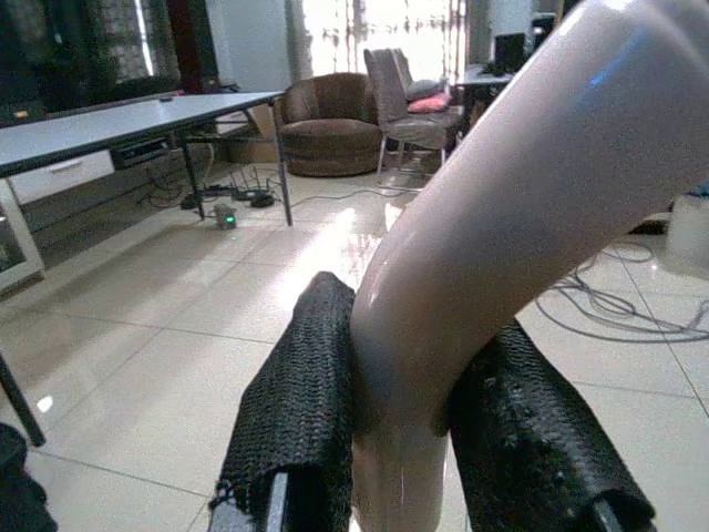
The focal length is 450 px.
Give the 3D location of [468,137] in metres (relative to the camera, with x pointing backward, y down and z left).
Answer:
(-0.069, -0.020, -0.018)

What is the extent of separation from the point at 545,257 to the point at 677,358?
143.1cm

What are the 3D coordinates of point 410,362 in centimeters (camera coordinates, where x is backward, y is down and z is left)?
(-6.9, 1.5, -0.9)

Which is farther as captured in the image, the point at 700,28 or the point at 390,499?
the point at 390,499

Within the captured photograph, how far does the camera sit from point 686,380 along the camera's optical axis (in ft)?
3.674

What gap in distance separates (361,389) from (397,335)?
0.56 inches

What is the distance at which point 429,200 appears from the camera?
0.227ft

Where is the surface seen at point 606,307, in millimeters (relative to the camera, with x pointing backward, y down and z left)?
(-1418, 138, -804)

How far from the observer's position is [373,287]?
73 mm

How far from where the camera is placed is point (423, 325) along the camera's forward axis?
65 mm

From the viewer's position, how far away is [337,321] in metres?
0.079

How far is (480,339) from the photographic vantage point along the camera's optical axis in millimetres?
64

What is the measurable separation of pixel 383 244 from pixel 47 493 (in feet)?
4.016

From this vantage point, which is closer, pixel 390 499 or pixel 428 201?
pixel 428 201

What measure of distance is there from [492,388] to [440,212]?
0.083 feet

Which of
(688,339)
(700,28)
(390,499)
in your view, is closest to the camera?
(700,28)

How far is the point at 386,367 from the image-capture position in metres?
0.071

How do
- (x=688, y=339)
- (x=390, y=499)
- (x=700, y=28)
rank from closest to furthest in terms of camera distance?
(x=700, y=28) → (x=390, y=499) → (x=688, y=339)

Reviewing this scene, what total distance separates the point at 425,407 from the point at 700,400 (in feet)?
4.327

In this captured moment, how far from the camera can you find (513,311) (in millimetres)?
65

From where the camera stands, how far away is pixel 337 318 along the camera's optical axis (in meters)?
0.080

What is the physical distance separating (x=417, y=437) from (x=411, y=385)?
0.047 feet

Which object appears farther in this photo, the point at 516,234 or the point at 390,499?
the point at 390,499
